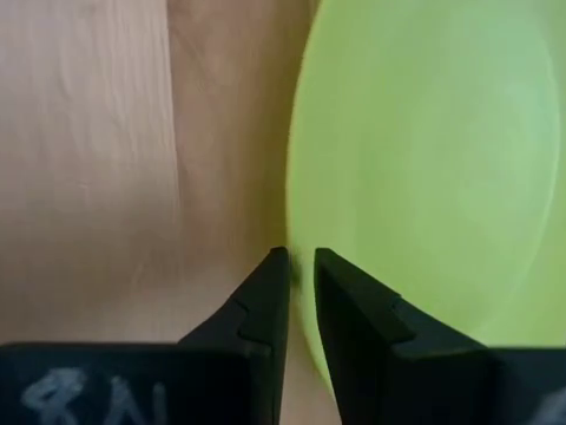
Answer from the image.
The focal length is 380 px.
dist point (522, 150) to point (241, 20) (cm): 14.2
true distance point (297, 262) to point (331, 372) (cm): 3.3
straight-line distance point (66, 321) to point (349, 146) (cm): 9.4
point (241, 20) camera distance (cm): 10.9
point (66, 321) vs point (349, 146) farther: point (349, 146)
